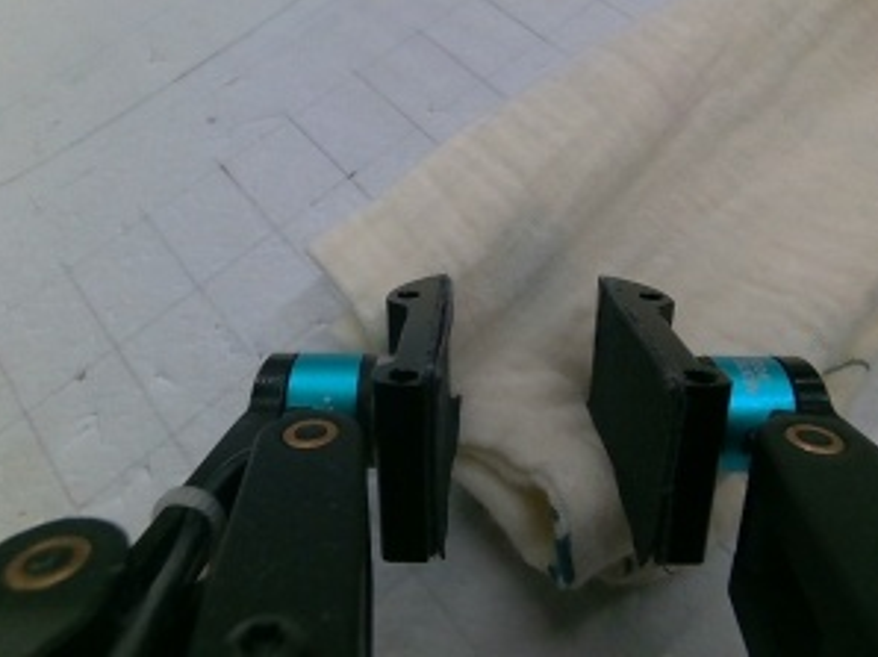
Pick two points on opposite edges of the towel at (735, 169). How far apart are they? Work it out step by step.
Real span ≈ 8.0 cm
Opposite edges: (631, 30), (873, 353)
Span in pixels = √((873 − 631)² + (353 − 30)²) = 404 px
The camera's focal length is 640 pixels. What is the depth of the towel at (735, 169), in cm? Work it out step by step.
Depth = focal length × real span / span in pixels = 640 × 8.0 / 404 = 12.7 cm
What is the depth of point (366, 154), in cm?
14.3
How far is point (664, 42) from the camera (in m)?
0.133
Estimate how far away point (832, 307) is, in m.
0.100
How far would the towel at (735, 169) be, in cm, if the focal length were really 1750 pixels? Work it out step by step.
Depth = focal length × real span / span in pixels = 1750 × 8.0 / 404 = 34.7 cm
